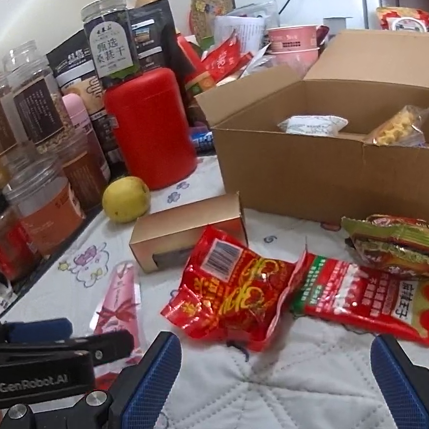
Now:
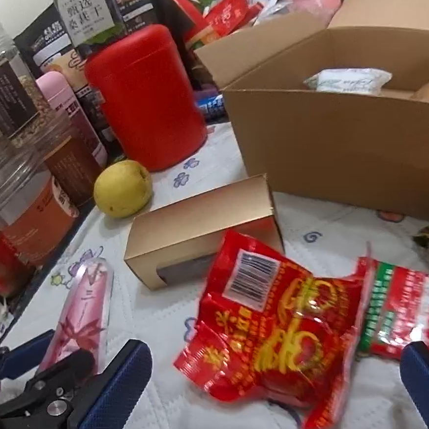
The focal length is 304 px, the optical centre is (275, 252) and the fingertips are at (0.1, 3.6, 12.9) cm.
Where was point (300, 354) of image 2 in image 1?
[249, 299]
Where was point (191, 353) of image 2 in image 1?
[173, 306]
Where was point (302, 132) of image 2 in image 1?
[267, 162]
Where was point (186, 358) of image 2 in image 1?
[170, 309]
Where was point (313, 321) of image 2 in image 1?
[260, 282]
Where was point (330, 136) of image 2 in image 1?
[287, 165]
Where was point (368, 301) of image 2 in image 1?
[303, 278]
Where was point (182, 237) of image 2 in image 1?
[174, 230]
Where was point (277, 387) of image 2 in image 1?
[232, 325]
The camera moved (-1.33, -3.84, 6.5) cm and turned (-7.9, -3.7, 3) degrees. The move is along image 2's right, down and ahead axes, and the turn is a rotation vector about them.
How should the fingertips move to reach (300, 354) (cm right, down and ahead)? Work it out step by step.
In image 1: (249, 299)
Lens distortion: small
Corrected for the turn = (249, 299) rotated by (7.9, 3.7, -3) degrees = (270, 257)
Shift in y = 257 − 354 = -97 px
Pixels from centre = 257 − 252 = 5 px
Depth = (focal length × move down − pixels from centre × move ahead) ÷ shift = (304 × (-3.84) − 5 × 6.5) ÷ (-97) = (-1167.36 − 32.5) ÷ (-97) = -1199.86 ÷ (-97) = 12.4 cm
Right of the camera ≈ 1.1 cm
Down from the camera ≈ 4.3 cm
Offset = (right, down, depth) − fingertips = (1.1, 4.3, 12.4) − (0.1, 3.6, 12.9) = (1.0, 0.7, -0.5) cm
Between the fingers? yes
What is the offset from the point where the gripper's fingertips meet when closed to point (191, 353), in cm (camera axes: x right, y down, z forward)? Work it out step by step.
In image 1: (173, 306)
Lens distortion: large, but it mostly cancels out here
Corrected for the turn = (173, 306) rotated by (7.9, 3.7, -3) degrees = (198, 267)
Shift in y = 267 − 353 = -86 px
Pixels from centre = 267 − 252 = 15 px
Depth = (focal length × move down − pixels from centre × move ahead) ÷ shift = (304 × (-3.84) − 15 × 6.5) ÷ (-86) = (-1167.36 − 97.5) ÷ (-86) = -1264.86 ÷ (-86) = 14.7 cm
Right of the camera ≈ -4.4 cm
Down from the camera ≈ 5.3 cm
Offset = (right, down, depth) − fingertips = (-4.4, 5.3, 14.7) − (0.1, 3.6, 12.9) = (-4.5, 1.7, 1.8) cm
Between the fingers? no
